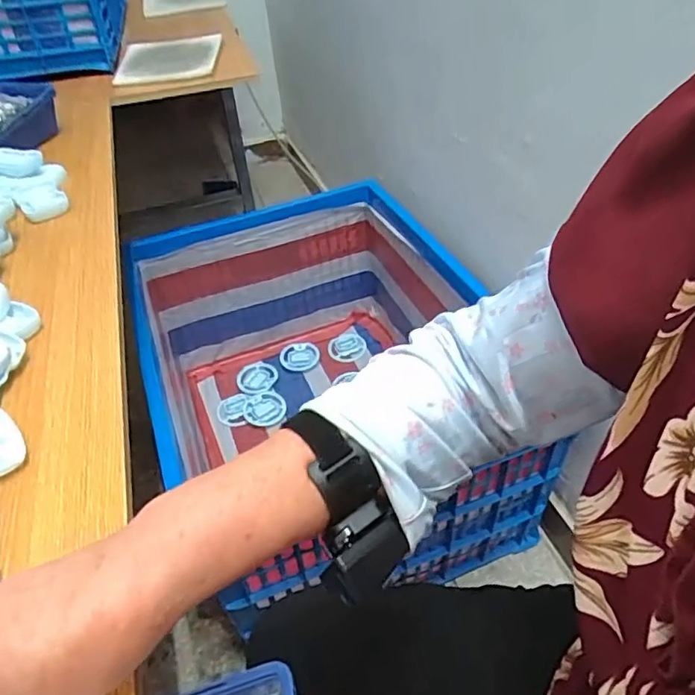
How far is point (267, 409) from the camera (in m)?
1.380
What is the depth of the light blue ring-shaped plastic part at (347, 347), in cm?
149.6
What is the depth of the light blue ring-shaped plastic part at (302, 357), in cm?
148.3
